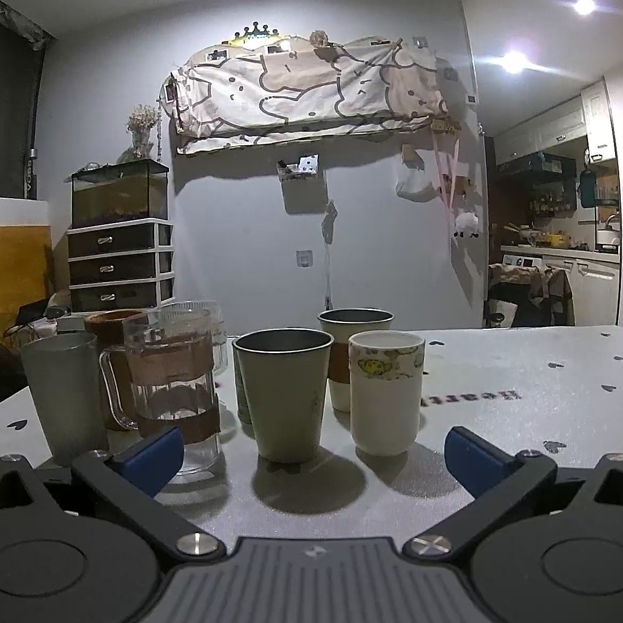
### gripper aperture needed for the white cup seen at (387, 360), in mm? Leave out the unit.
58

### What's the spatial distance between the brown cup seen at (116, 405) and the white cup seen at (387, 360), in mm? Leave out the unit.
244

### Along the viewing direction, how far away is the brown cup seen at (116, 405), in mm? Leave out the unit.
329

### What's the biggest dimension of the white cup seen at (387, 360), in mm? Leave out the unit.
108

